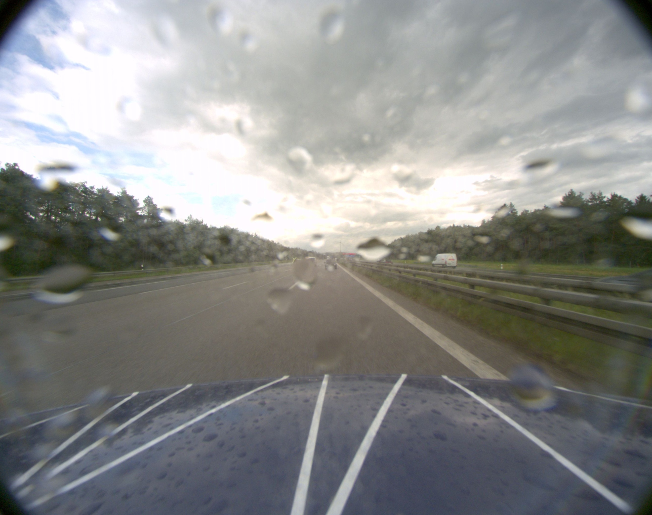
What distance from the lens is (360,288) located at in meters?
12.3

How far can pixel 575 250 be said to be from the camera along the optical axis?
4551cm

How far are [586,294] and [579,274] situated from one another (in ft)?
107

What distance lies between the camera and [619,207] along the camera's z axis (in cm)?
4183

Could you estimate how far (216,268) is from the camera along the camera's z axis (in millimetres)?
40705

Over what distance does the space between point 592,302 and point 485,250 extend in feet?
254

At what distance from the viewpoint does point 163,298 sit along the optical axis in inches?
414

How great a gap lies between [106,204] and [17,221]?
1090 cm

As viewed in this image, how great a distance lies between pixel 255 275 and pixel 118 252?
29.3 meters

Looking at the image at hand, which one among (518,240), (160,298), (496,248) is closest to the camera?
(160,298)

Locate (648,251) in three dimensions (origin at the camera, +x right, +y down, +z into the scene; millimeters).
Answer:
(48700, -1302, 34712)

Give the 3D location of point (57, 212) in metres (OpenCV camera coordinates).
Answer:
(-31.34, -5.50, 26.64)

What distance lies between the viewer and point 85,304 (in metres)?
9.51

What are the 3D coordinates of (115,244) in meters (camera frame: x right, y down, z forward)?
(-30.98, -2.35, 33.45)

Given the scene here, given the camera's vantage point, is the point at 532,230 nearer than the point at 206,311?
No

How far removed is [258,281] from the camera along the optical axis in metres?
17.1

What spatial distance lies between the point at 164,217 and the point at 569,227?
3290 inches

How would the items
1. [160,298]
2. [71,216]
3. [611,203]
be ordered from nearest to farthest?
[160,298], [71,216], [611,203]

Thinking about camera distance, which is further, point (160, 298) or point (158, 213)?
point (158, 213)

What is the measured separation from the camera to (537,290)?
22.7 ft

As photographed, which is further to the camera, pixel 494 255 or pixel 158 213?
pixel 494 255

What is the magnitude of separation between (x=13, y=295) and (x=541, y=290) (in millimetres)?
25361

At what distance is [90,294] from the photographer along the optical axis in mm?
12771
